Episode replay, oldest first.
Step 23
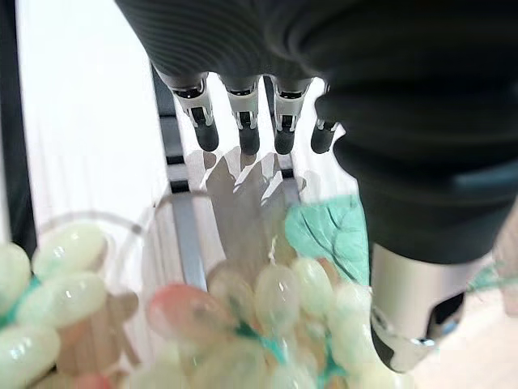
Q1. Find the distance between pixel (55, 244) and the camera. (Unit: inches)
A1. around 4.5 in

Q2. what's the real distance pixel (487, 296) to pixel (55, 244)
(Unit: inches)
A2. around 11.4 in

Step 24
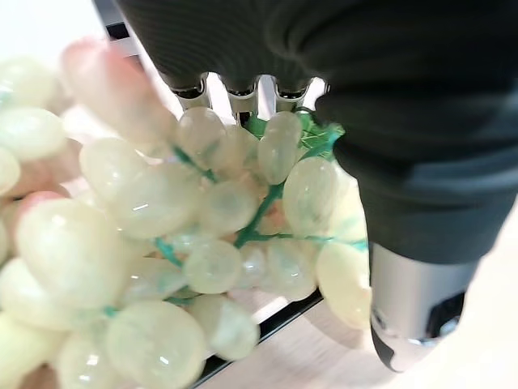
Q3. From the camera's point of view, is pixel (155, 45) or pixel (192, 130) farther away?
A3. pixel (192, 130)

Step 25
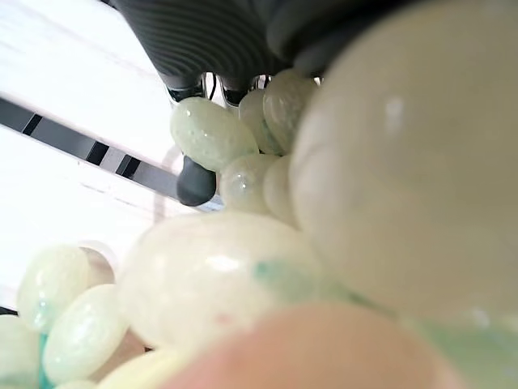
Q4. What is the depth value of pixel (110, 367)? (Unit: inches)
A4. around 3.2 in

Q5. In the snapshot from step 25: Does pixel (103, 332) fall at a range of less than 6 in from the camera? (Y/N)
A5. Y

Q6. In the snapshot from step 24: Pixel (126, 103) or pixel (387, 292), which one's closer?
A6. pixel (387, 292)

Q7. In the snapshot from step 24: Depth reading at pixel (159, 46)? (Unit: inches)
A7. around 2.9 in

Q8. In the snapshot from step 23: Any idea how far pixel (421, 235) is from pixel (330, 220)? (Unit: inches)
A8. around 4.3 in

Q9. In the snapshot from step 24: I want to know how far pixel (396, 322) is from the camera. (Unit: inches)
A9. around 2.7 in

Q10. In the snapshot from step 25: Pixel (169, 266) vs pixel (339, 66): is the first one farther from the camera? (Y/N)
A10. Y

